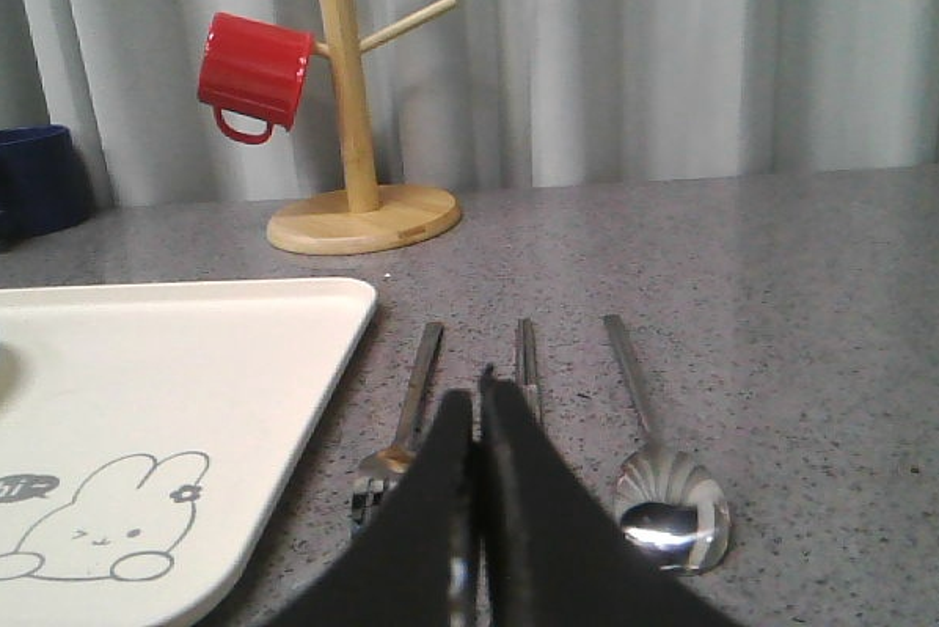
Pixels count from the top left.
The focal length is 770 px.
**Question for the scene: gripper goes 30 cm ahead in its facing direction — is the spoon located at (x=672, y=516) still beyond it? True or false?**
False.

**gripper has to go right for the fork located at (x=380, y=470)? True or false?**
False.

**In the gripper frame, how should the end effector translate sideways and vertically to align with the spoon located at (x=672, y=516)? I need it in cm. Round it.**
Right: 6 cm / down: 10 cm.

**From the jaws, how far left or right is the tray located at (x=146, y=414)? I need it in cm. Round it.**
Left: 15 cm.

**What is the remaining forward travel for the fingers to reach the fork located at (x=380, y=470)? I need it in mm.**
128 mm.

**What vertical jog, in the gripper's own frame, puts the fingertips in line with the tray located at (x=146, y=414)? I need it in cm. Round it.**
Down: 13 cm.

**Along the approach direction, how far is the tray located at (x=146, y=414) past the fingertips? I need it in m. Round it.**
0.20 m.

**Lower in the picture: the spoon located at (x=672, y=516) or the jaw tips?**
The spoon located at (x=672, y=516).

